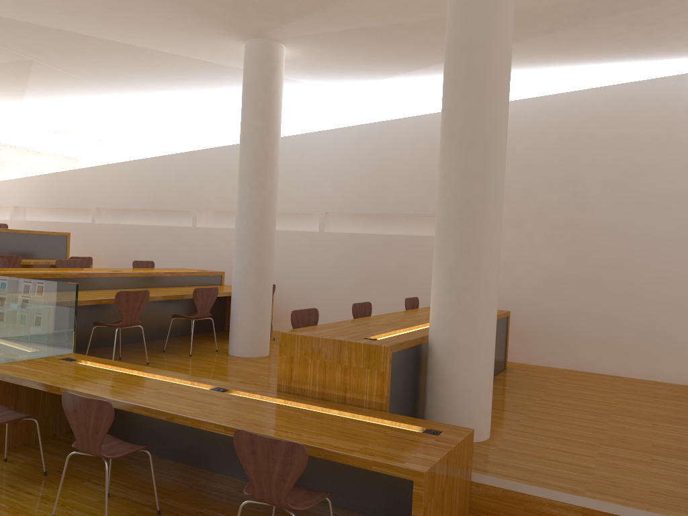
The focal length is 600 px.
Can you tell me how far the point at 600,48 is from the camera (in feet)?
18.6

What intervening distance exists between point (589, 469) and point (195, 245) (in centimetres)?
677

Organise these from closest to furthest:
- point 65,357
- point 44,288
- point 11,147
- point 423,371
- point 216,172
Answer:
point 423,371, point 65,357, point 44,288, point 216,172, point 11,147

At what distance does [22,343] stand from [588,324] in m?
5.33

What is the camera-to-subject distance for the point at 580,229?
20.9ft

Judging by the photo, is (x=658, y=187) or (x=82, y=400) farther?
(x=658, y=187)

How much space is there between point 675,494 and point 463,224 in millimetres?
1817

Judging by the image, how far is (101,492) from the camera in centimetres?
355

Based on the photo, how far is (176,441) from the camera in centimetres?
411

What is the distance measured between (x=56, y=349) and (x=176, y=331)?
2.60m

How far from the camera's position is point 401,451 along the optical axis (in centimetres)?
276

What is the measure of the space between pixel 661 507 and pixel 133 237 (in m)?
8.38

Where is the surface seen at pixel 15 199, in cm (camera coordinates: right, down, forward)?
(-601, -108, 1091)

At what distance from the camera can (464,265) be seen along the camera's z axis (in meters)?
3.68

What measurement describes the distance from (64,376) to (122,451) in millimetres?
945

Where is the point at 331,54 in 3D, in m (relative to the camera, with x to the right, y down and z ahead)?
(-0.13, -2.18, 6.40)

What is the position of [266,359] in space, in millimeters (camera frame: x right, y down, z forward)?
(-791, 1031, 6074)

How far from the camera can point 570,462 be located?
342 cm

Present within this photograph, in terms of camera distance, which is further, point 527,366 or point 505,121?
point 527,366

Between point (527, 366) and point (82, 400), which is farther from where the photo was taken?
point (527, 366)

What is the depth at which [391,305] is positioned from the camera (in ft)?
24.3

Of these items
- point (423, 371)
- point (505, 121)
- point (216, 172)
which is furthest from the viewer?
point (216, 172)

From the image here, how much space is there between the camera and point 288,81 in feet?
25.0
